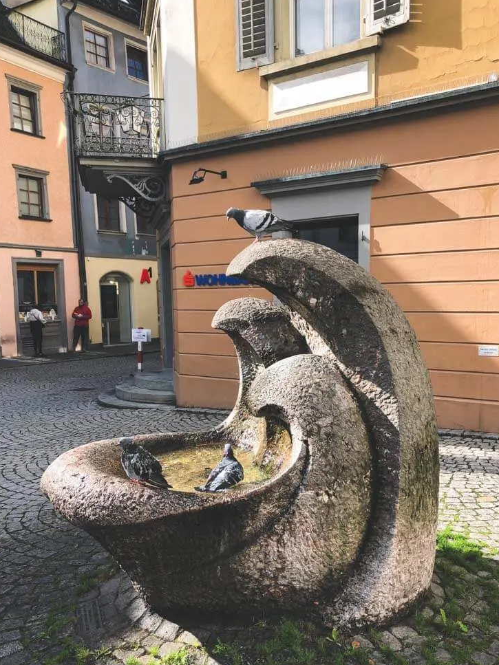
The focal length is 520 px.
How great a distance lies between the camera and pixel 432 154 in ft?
20.4

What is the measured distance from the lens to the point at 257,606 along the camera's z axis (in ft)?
7.58

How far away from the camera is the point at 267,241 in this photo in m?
2.58

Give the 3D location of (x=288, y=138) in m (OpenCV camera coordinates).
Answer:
(0.53, -2.64, 7.05)

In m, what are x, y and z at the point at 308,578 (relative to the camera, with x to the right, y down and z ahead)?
(0.25, 1.07, 2.24)

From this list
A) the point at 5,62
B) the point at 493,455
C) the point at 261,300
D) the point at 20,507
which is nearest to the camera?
the point at 261,300

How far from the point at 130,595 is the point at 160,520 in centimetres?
96

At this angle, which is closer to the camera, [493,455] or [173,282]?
[493,455]

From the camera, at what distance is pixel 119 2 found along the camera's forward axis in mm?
19463

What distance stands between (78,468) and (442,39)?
6263 mm

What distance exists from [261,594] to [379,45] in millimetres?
6405

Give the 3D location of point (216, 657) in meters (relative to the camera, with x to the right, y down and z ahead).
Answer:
(-0.14, 1.41, 2.23)

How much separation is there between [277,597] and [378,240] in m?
5.20

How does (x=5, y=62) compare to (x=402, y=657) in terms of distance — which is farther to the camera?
(x=5, y=62)

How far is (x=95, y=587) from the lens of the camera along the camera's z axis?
9.38 ft

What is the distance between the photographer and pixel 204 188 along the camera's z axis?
781 cm

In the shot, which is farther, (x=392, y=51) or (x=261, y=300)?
(x=392, y=51)

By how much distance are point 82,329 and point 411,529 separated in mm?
16603

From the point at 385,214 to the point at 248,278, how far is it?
4537 mm

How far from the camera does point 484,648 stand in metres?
2.26

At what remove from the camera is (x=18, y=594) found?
2.88 meters

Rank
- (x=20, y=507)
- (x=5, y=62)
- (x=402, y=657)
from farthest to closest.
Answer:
(x=5, y=62), (x=20, y=507), (x=402, y=657)

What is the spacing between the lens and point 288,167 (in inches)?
281
